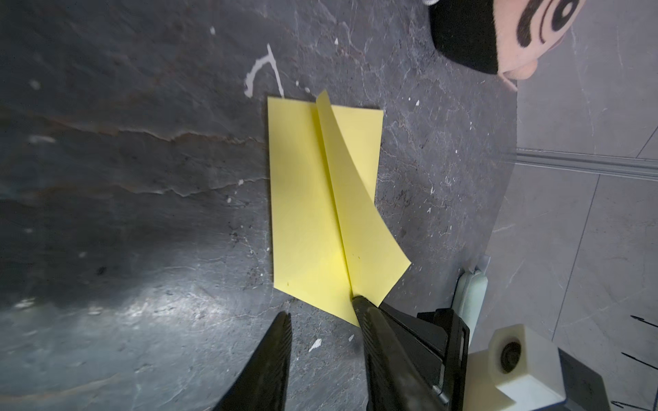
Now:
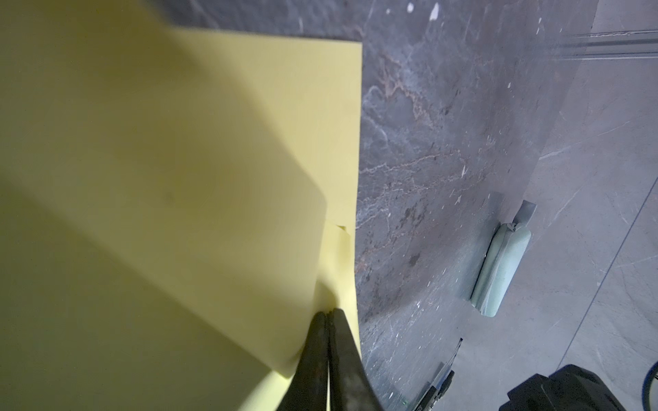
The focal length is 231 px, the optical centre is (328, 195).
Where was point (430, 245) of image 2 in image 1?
[412, 231]
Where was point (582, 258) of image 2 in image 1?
[533, 318]
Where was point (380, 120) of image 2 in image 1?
[396, 136]
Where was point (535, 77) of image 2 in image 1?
[474, 155]
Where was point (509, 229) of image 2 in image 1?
[471, 273]
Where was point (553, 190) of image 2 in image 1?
[506, 257]
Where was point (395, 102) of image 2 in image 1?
[401, 131]
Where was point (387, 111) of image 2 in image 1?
[399, 133]
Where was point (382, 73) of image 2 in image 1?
[398, 118]
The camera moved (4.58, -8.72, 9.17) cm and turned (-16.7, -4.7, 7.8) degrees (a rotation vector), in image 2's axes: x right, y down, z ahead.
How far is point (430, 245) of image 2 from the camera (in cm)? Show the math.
Match in image 1: (412, 231)
Lens distortion: small
With the camera's turn undone = (412, 231) rotated by (16.7, 4.7, -7.8) degrees = (434, 150)
Parallax in y = 150 - 245 = -95 px
Pixels from centre = 150 - 195 = -45 px
Depth = (focal length * move down - pixels from centre * move ahead) / parallax = (231 * (-8.72) - (-45) * 9.17) / (-95) = (-2014.32 - (-412.65)) / (-95) = -1601.67 / (-95) = 16.9 cm
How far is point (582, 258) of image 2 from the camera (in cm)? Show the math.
Match in image 1: (533, 318)
Lens distortion: small, but non-square pixels can throw off triangulation
Depth by eye: about 50.9 cm
